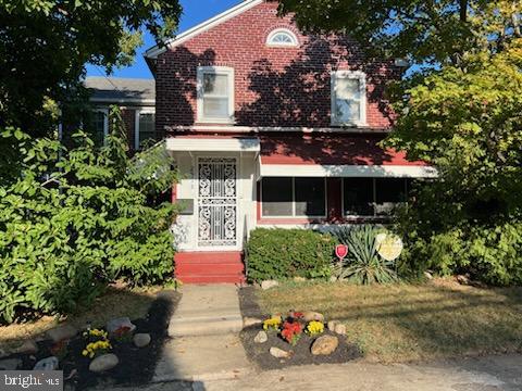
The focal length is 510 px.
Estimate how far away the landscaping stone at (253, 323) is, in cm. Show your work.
Edge pixels: (242, 322), (261, 322)
Actual size ≈ 26.6 cm
Size in pixels = 261 − 242 = 19 px
Distance = focal length × actual size ÷ size in pixels = 510 × 26.6 ÷ 19 = 714.0 cm
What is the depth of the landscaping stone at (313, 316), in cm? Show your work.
Edge pixels: (302, 316), (323, 316)
Actual size ≈ 28.3 cm
Size in pixels = 323 − 302 = 21 px
Distance = focal length × actual size ÷ size in pixels = 510 × 28.3 ÷ 21 = 687.3 cm
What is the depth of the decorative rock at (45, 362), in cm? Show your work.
Edge pixels: (34, 365), (58, 365)
Actual size ≈ 25.9 cm
Size in pixels = 58 − 34 = 24 px
Distance = focal length × actual size ÷ size in pixels = 510 × 25.9 ÷ 24 = 550.4 cm
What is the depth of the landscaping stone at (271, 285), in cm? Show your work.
Edge pixels: (260, 286), (278, 281)
Actual size ≈ 33.7 cm
Size in pixels = √((278 − 260)² + (286 − 281)²) = 19 px
Distance = focal length × actual size ÷ size in pixels = 510 × 33.7 ÷ 19 = 904.6 cm
